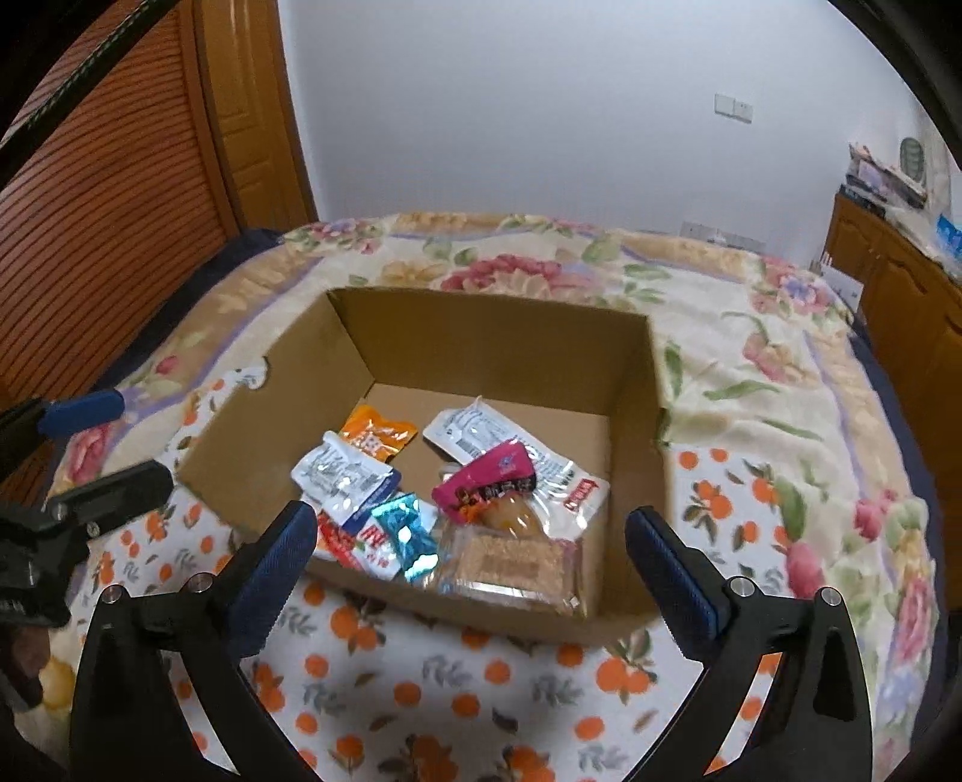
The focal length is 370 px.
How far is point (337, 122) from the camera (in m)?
1.322
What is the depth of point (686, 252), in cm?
65.4
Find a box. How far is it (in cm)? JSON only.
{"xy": [572, 373], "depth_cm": 33.8}
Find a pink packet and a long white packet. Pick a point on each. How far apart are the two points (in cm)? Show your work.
Pink packet: pixel (502, 471), depth: about 27.2 cm
Long white packet: pixel (569, 495), depth: about 30.0 cm
Offset across the image: about 6.6 cm
Depth offset = 30.0 - 27.2 = 2.8 cm
Distance = sqrt(offset across the image^2 + depth offset^2) = sqrt(6.6^2 + 2.8^2) = 7.2 cm
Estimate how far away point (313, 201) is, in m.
1.636
